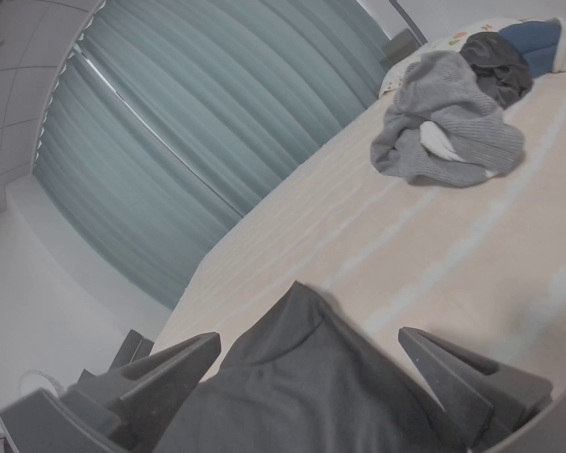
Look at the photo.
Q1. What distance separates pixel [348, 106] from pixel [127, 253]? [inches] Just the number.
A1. 94.8

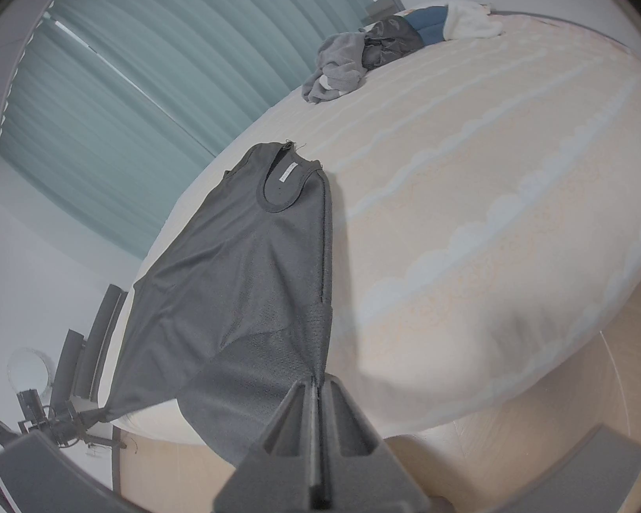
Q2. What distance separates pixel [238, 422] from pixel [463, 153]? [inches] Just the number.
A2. 9.5

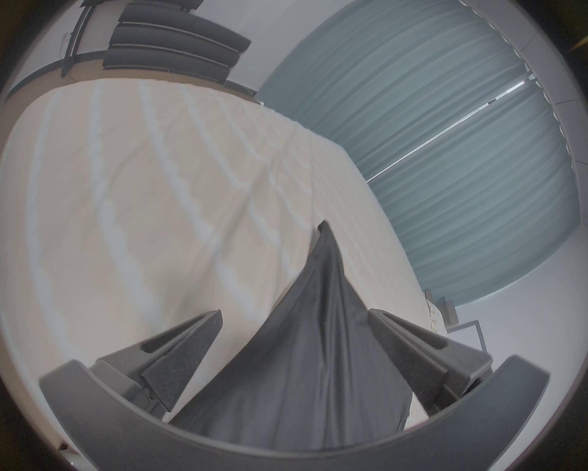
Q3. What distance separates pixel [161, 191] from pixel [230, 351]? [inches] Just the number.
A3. 6.1

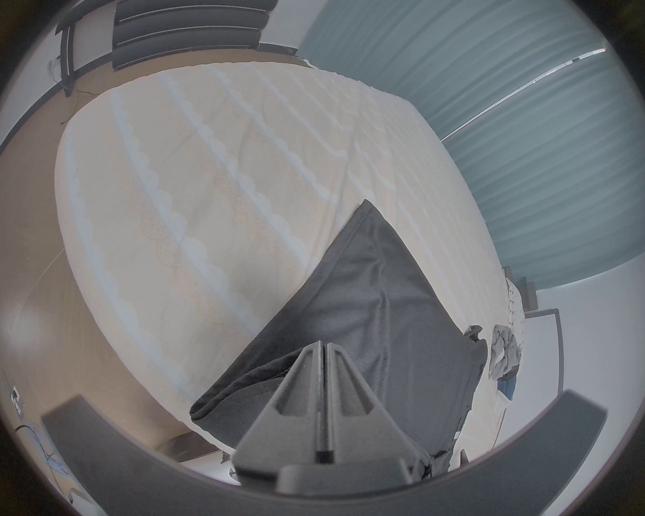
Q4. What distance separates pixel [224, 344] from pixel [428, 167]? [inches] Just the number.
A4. 25.7

